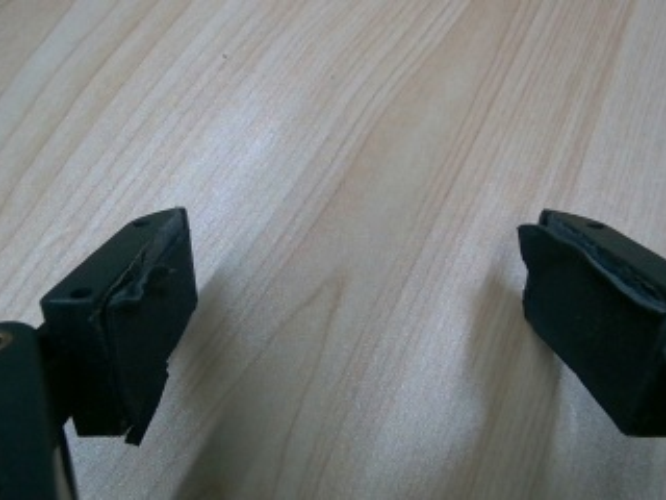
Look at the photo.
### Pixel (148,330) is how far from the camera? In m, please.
About 0.073 meters from the camera.

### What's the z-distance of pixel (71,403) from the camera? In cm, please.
Looks like 6.5 centimeters.

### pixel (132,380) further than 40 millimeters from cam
Yes

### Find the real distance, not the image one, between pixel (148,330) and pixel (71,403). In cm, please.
Roughly 1.5 centimeters.

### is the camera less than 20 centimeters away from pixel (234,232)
Yes

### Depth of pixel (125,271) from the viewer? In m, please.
Looks like 0.068 meters.

